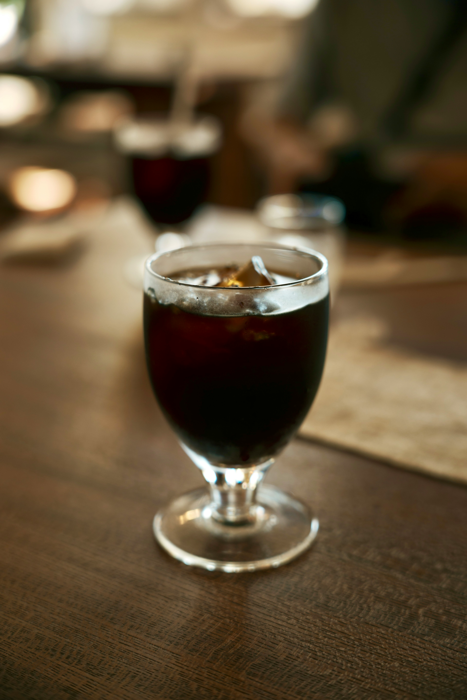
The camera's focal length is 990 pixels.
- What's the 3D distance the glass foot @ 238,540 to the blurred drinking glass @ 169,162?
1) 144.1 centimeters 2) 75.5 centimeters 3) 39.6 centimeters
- 3
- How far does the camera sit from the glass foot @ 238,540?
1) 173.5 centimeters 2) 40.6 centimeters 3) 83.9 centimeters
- 2
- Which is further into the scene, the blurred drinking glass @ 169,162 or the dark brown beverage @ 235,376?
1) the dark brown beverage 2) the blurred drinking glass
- 2
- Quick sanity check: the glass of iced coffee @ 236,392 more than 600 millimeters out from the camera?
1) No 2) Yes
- 1
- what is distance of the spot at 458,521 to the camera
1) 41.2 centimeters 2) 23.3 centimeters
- 1
